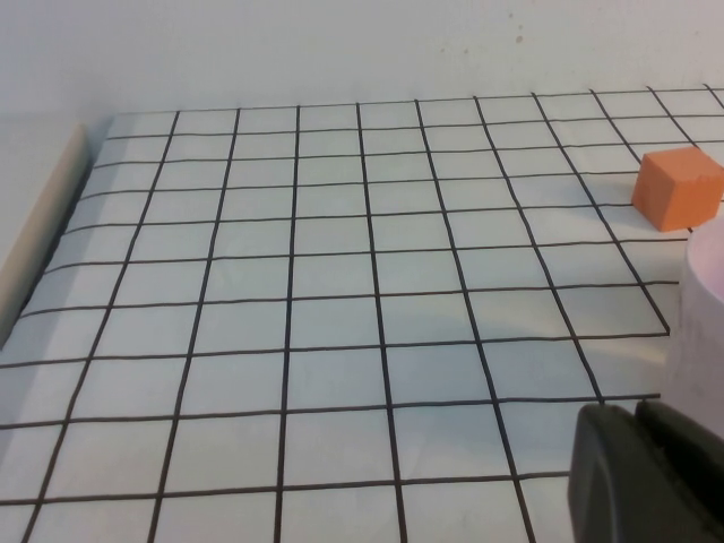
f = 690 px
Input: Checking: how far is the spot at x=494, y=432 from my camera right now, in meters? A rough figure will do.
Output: 0.30 meters
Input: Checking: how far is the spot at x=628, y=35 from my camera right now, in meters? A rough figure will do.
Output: 0.56 meters
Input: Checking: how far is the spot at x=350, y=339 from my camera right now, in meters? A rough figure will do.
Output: 0.35 meters
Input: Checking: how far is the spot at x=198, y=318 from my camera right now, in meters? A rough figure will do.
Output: 0.36 meters
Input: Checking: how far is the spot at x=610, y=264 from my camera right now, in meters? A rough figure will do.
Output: 0.40 meters
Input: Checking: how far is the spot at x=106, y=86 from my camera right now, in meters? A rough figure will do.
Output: 0.54 meters
